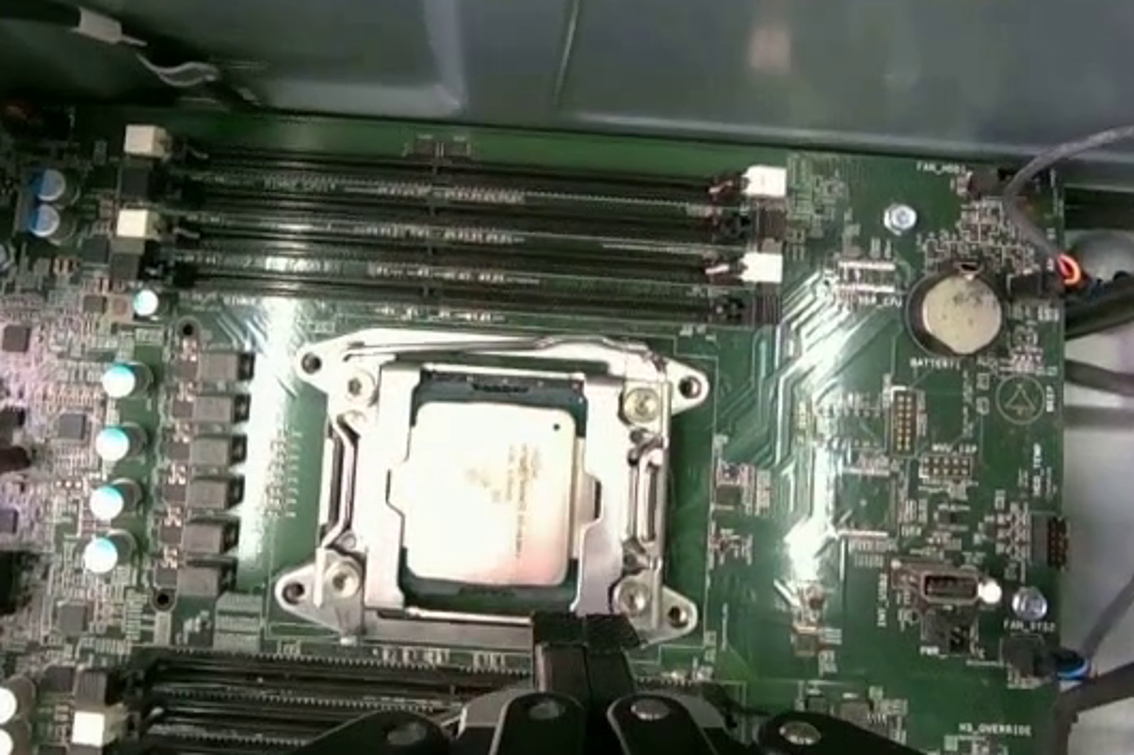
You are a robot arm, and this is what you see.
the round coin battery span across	2 centimeters
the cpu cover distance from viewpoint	20 centimeters
